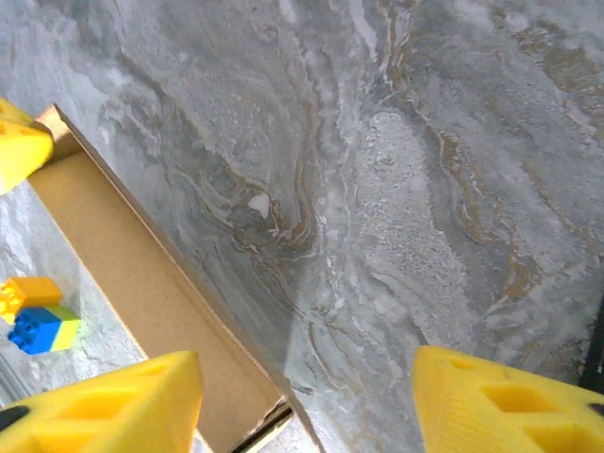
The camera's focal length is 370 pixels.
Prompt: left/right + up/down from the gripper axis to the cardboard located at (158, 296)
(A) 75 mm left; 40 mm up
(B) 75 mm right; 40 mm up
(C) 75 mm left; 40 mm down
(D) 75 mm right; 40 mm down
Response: C

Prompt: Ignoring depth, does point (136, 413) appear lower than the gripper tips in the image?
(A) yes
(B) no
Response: A

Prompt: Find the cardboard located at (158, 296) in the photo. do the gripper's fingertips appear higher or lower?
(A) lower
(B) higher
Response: A

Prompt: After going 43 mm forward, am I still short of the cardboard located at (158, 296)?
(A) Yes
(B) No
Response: A

